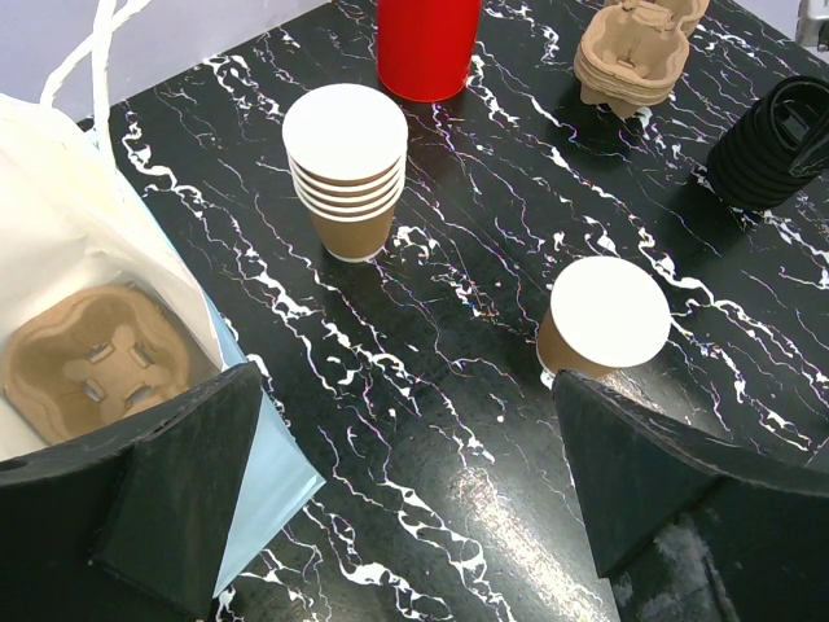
**If the lid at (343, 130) tows the brown pulp cup carrier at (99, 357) behind it, which way is the pair heading in the image, left or right?
Options: right | left**
right

**Scanning the gripper left-to-right across the camera view, does it line up with the lid after or before crossing where it is now?
Options: after | before**
before

**Which sideways error, right or left from the camera's view, does the gripper have when the brown pulp cup carrier is the reference?
Options: right | left**
right

